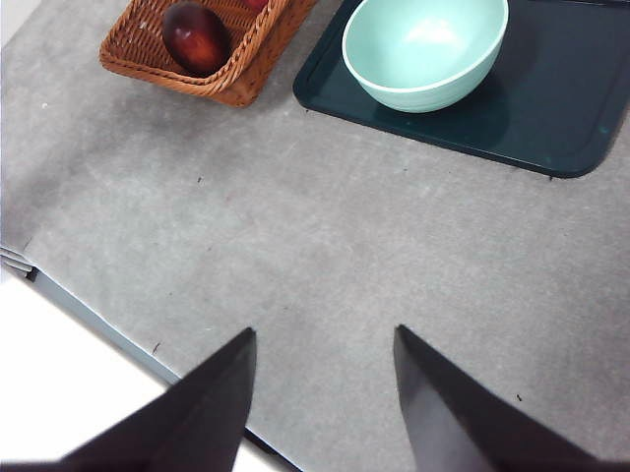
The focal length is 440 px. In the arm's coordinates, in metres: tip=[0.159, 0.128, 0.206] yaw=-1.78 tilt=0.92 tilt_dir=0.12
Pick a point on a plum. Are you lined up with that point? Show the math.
Plum: at (196, 35)
Spot straight below the gripper: (438, 412)
Gap right in the image ≈ -0.178 m
Gap up in the image ≈ 0.331 m
Image right, in the arm's axes = (cos(yaw), sin(yaw)) = (cos(-1.78), sin(-1.78)) = (-0.208, -0.978)
Image up, in the arm's axes = (-sin(yaw), cos(yaw)) = (0.978, -0.208)
Move = gap right · image right + gap up · image up = -0.178 · (-0.208, -0.978) + 0.331 · (0.978, -0.208) = (0.361, 0.105) m
Goal = tip + move = (0.159, 0.128) + (0.361, 0.105) = (0.520, 0.233) m
Length of the move = √(0.361² + 0.105²) = 0.376 m
Lined up (within 0.02 m)? 0.376 ≥ 0.02, so no
